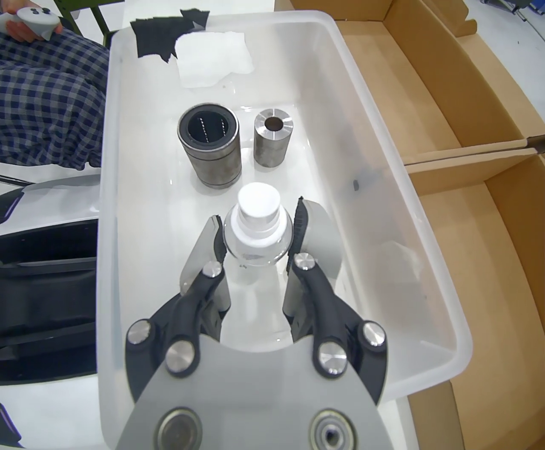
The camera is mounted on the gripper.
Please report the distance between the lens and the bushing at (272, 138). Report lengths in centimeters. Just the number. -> 19.1
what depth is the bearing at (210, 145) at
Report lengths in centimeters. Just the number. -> 16.3
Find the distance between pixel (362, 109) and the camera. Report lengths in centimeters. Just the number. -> 15.1
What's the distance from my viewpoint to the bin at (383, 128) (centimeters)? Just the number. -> 14.2
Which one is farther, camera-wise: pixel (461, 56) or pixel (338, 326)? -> pixel (461, 56)
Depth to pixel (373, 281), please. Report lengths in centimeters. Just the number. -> 17.7
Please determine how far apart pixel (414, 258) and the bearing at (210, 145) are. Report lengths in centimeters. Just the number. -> 16.8
